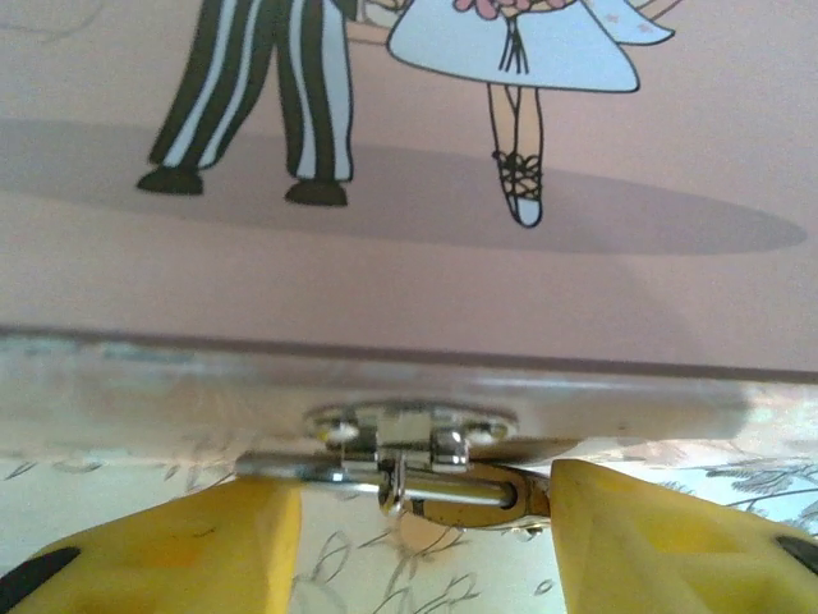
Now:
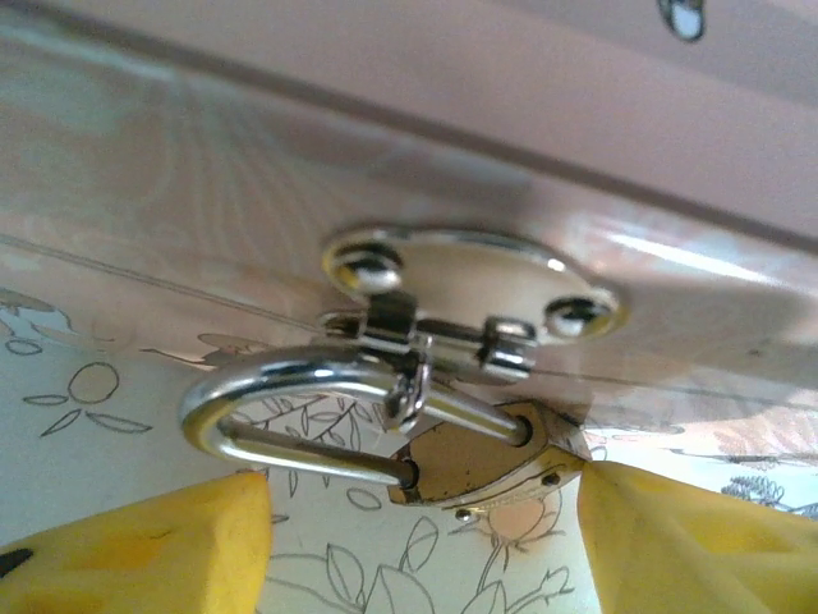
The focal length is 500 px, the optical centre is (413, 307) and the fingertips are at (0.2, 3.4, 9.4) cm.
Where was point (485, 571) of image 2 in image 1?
[391, 580]
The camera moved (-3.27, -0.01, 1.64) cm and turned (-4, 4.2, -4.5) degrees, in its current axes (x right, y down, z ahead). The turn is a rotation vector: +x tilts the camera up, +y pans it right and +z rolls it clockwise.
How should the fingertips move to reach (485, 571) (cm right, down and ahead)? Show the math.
Same point in image 1: (391, 580)
Lens distortion: small
Corrected for the turn = (391, 580) rotated by (4, -4.2, 4.5) degrees = (336, 534)
Shift in x = 336 − 485 = -149 px
Pixels from centre = 336 − 413 = -77 px
Depth = (focal length × move right − pixels from centre × move ahead) / shift = (500 × (-3.27) − (-77) × 1.64) / (-149) = (-1635 − (-126.28)) / (-149) = -1508.72 / (-149) = 10.1 cm
Right of the camera = (x − centre x) × depth / focal length = (485 − 413) × 10.1 / 500 = 1.5 cm
Down from the camera = (y − centre y) × depth / focal length = (571 − 307) × 10.1 / 500 = 5.3 cm
From the fingertips = (right, down, depth) − fingertips = (1.5, 5.3, 10.1) − (0.2, 3.4, 9.4) = (1.3, 1.9, 0.7) cm
Between the fingers? no
